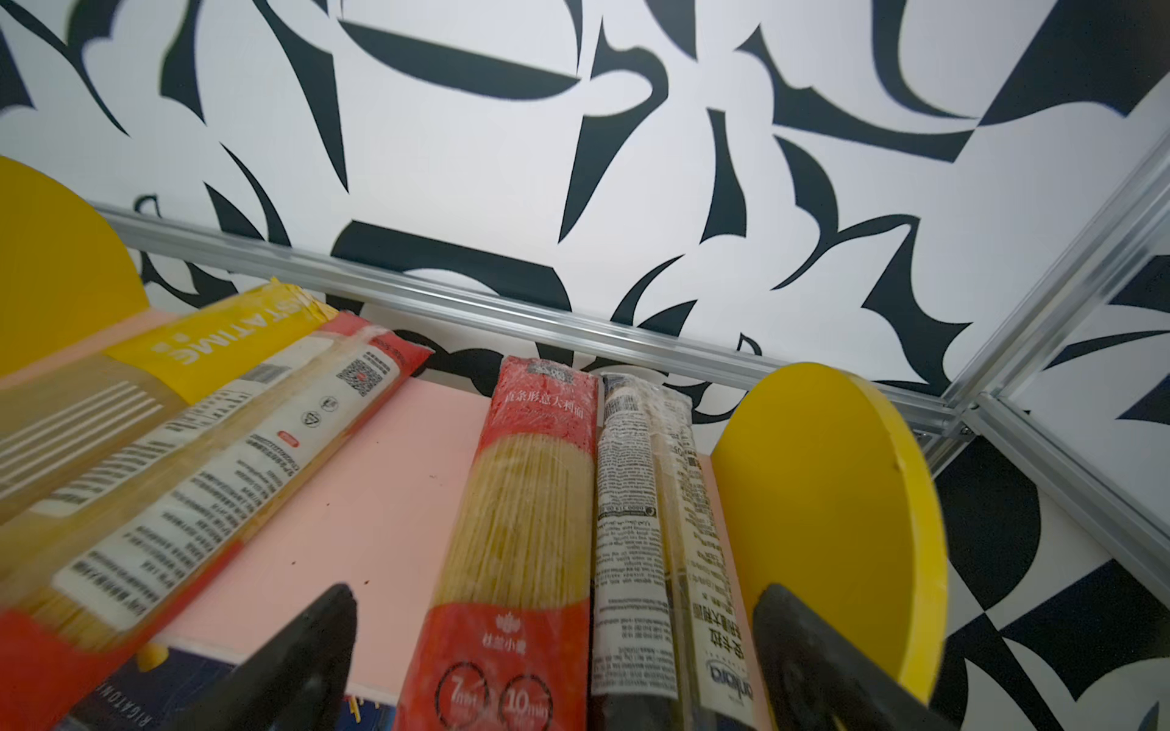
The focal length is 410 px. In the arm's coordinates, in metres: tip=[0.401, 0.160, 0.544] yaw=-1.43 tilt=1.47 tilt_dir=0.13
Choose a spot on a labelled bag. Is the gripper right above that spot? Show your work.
Labelled bag: pixel (632, 506)
Spot straight below the gripper: below the picture
Gap right in the picture: about 0.062 m
Gap up in the picture: about 0.110 m
Picture right, in the arm's axes = (cos(yaw), sin(yaw)) = (cos(-1.43), sin(-1.43)) = (0.140, -0.990)
Picture up, in the arm's axes = (-sin(yaw), cos(yaw)) = (0.990, 0.140)
Move = gap right * picture right + gap up * picture up = 0.062 * (0.140, -0.990) + 0.110 * (0.990, 0.140) = (0.118, -0.046) m
Target = tip + move = (0.401, 0.160) + (0.118, -0.046) = (0.519, 0.114) m
Distance to move = sqrt(0.118^2 + (-0.046)^2) = 0.127 m
Lined up (within 0.02 m)? 0.127 >= 0.02, so no
